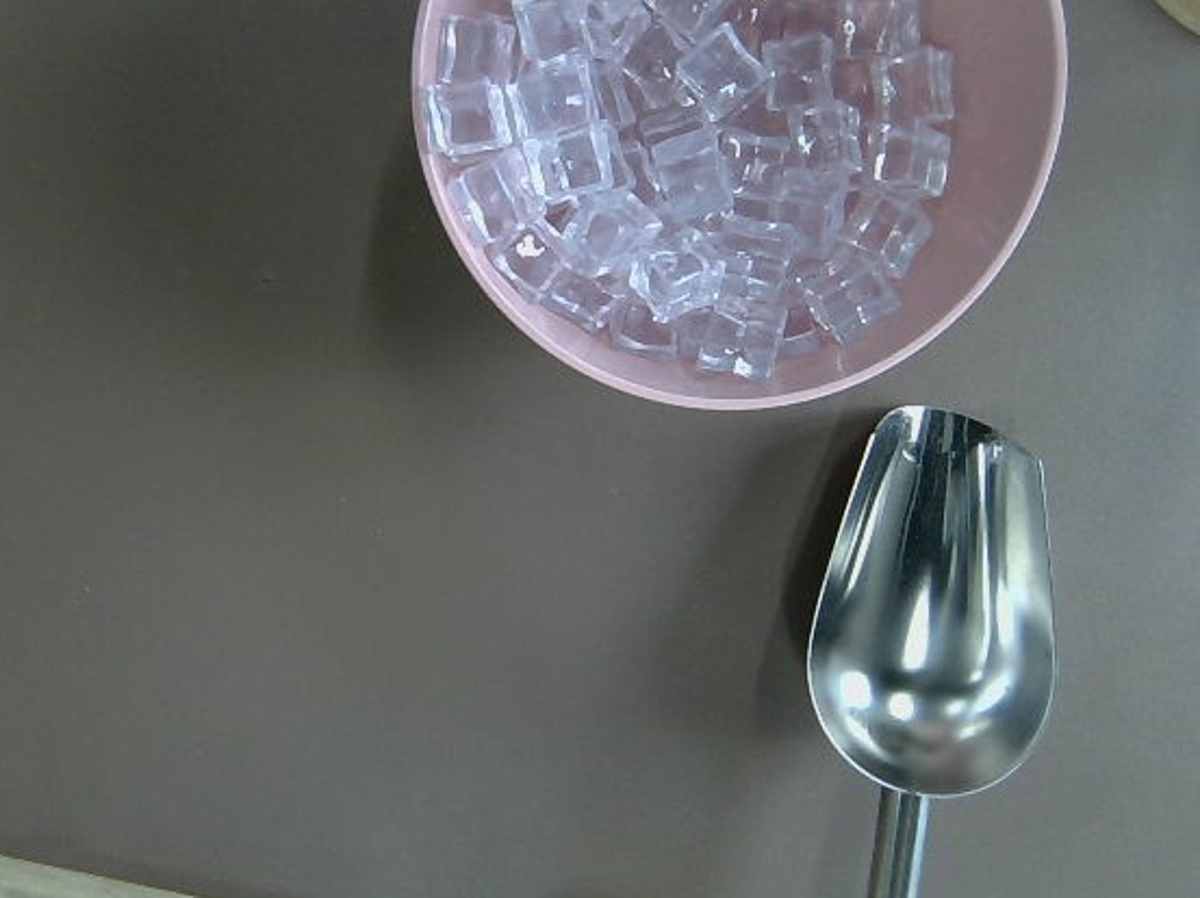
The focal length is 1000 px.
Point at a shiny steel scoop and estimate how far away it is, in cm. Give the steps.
Pixel: (932, 640)
Opposite edges: (807, 667), (1054, 651)
Span in the image = √((1054 − 807)² + (667 − 651)²) = 248 px
Actual span ≈ 9.8 cm
Distance = focal length × actual span ÷ span in the image = 1000 × 9.8 ÷ 248 = 39.5 cm
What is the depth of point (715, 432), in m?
0.42
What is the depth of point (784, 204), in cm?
35.0
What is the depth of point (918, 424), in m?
0.41
